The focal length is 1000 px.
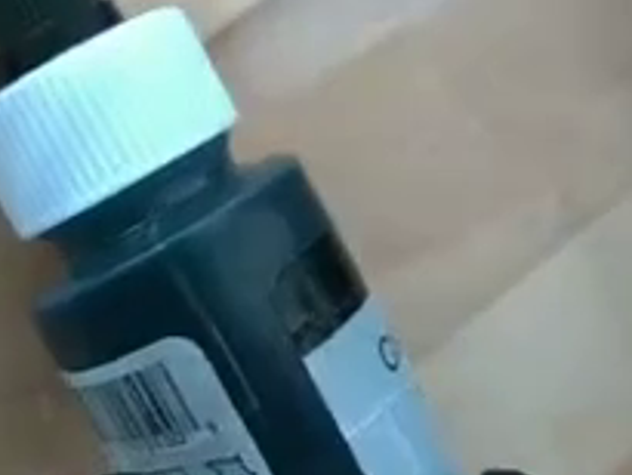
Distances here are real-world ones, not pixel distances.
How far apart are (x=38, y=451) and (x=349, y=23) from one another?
0.072m

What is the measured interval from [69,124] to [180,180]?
0.012 meters

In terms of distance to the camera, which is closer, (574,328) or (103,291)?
(103,291)

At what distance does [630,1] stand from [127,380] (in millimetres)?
105

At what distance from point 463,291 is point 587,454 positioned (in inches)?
1.34

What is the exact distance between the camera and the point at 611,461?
0.520ft

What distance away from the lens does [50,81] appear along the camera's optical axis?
3.72 inches

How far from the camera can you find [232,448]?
0.096 metres

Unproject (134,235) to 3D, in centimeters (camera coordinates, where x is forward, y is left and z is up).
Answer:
(9.6, 1.8, 0.0)

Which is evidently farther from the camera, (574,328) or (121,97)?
(574,328)

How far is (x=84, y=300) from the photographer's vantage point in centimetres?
9.5

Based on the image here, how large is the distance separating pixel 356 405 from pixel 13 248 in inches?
1.95

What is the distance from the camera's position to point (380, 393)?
0.102 metres

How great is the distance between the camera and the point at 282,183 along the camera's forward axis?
10.0cm

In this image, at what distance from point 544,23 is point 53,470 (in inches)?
3.77

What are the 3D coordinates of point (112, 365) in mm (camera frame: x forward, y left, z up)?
(97, 20, -13)

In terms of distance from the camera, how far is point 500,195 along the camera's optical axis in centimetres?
15.1

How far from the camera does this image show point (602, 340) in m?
0.158

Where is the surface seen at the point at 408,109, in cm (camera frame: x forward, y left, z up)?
(14.5, -1.3, 1.8)

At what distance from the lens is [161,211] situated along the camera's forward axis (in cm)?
9.8

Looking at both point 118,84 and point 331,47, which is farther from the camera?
point 331,47
